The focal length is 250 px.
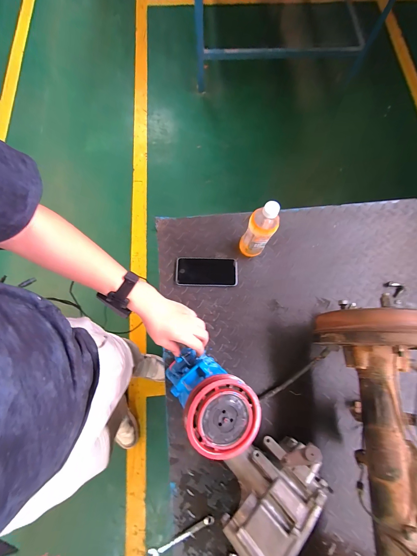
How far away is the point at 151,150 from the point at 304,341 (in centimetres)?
170.1

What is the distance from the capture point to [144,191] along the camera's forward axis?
1.649 metres

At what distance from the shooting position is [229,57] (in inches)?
65.62

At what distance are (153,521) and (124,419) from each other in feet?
1.463

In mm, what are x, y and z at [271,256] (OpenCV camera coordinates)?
(182, -61, 720)

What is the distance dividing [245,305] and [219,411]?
0.309 metres

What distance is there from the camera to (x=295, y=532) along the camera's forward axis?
1.389 feet

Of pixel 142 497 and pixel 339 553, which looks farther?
pixel 142 497

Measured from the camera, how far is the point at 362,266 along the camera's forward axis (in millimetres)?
724

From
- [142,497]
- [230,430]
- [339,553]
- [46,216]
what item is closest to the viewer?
[46,216]

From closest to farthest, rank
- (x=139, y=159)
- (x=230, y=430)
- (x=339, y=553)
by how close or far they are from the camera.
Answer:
1. (x=230, y=430)
2. (x=339, y=553)
3. (x=139, y=159)

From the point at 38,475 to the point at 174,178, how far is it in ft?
5.736

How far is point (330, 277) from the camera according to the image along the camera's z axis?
0.710m

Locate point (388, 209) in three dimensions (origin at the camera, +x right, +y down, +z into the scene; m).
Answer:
(0.551, -0.212, 0.768)

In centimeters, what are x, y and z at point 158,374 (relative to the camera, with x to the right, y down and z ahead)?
(-24.8, 47.9, 124.1)

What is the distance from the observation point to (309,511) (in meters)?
0.445

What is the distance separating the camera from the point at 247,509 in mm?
461

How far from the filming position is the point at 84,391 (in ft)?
1.338

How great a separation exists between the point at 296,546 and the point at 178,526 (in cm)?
26.4

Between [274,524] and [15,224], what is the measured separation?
617 mm

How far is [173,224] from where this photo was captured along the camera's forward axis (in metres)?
0.722

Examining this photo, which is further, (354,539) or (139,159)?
(139,159)

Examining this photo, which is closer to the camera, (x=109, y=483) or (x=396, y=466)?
(x=396, y=466)
